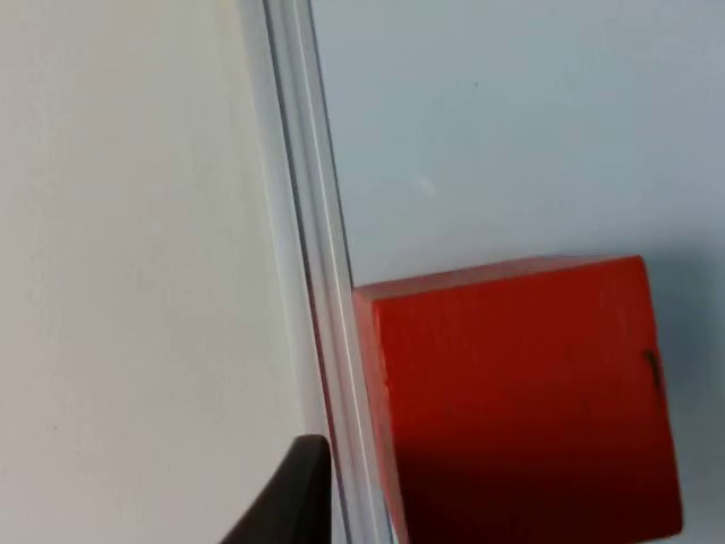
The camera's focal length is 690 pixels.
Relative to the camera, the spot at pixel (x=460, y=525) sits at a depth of 12.6 cm.
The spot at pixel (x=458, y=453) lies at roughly 12.7 cm from the camera.
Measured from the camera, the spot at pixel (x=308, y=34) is 18.7 cm away.
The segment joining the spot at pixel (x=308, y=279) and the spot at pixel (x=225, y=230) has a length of 2.6 cm.
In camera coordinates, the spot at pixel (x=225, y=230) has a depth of 18.8 cm.
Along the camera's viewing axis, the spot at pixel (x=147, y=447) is 18.5 cm out.
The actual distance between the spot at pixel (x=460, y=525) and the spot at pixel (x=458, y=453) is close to 1.3 cm.
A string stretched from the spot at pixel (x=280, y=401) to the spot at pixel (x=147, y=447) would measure 3.6 cm.
